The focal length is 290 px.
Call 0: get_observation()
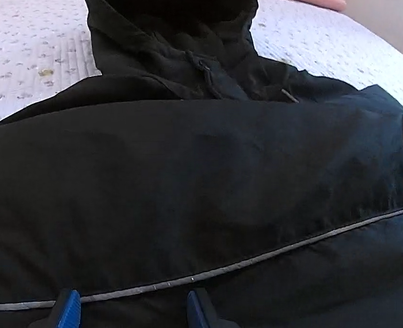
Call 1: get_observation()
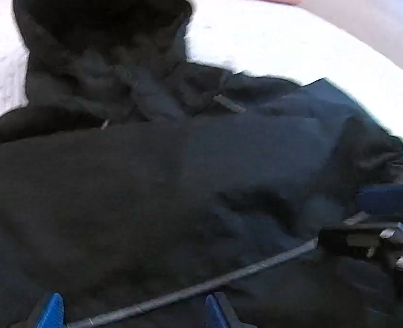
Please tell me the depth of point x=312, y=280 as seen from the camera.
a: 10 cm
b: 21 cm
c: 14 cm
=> c
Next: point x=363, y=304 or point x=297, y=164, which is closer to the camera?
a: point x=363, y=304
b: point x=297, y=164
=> a
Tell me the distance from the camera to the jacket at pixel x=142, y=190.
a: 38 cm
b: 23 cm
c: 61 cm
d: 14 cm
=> d
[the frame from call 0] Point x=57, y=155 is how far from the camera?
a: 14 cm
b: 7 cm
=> a
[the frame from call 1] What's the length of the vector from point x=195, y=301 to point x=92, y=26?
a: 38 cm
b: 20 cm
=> a
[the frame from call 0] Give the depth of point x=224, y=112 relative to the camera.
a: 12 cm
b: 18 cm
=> b
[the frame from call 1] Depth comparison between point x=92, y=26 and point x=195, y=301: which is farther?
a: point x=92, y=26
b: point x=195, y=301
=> a
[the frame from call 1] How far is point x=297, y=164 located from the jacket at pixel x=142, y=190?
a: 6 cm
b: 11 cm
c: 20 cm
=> b
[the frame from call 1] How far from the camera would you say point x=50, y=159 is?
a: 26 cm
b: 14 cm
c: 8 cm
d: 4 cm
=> b
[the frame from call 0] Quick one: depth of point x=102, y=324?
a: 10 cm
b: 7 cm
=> a
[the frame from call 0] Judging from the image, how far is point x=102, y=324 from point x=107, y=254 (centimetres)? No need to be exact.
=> 3 cm
